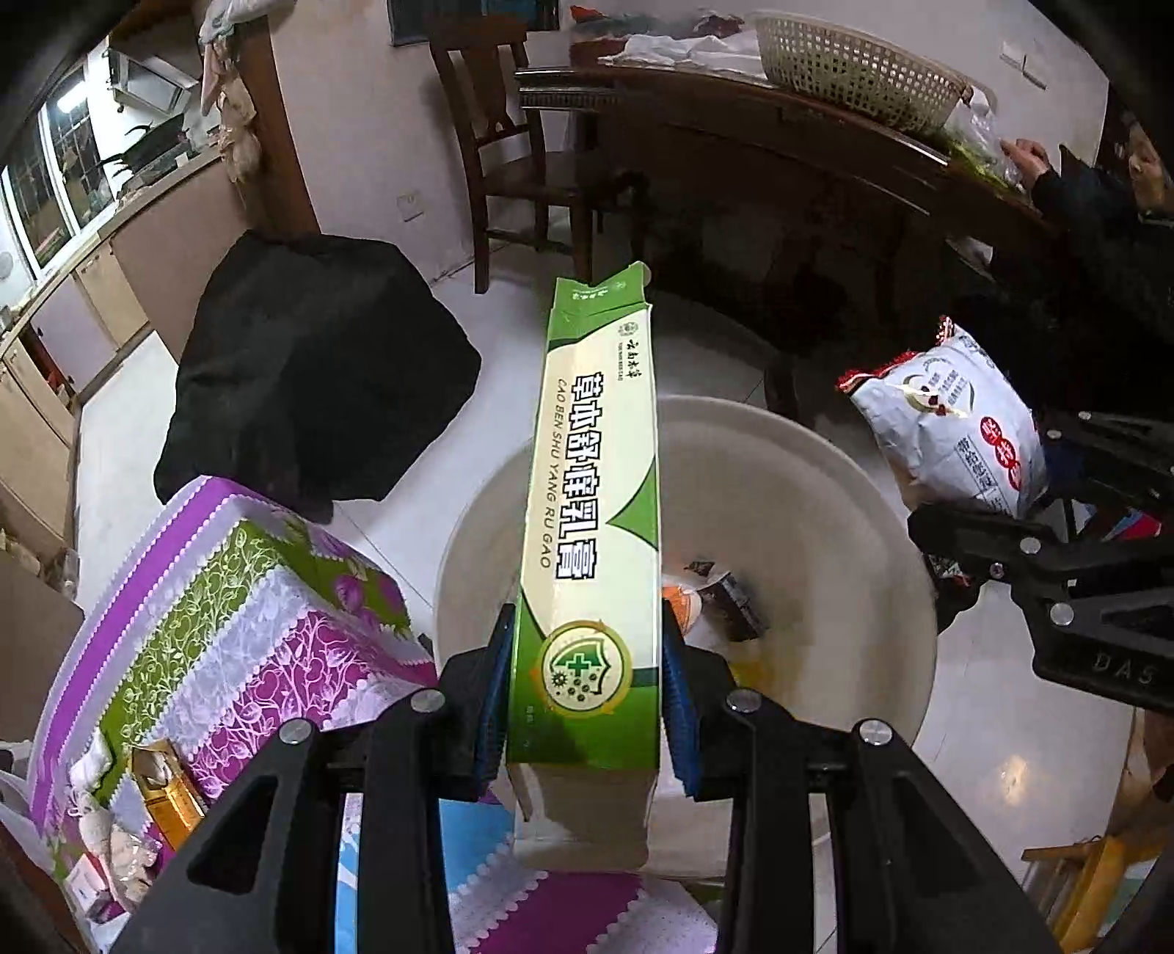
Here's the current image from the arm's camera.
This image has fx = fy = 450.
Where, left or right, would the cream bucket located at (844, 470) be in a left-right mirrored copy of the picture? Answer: left
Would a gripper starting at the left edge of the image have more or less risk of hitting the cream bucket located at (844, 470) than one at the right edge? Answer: less
